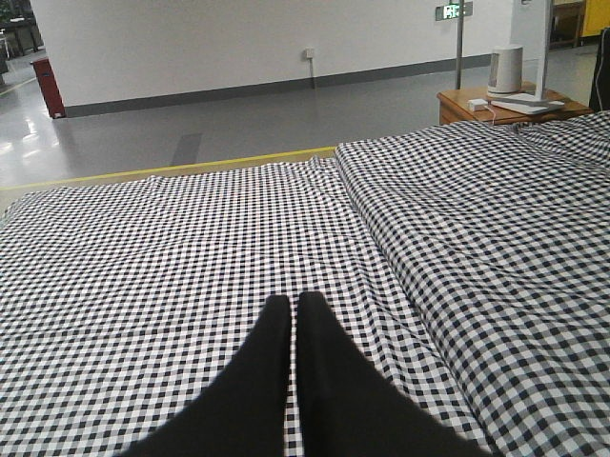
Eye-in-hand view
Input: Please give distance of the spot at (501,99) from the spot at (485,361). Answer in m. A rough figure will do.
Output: 1.4
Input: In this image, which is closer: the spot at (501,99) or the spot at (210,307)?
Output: spot at (210,307)
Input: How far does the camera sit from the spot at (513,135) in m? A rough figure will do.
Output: 1.2
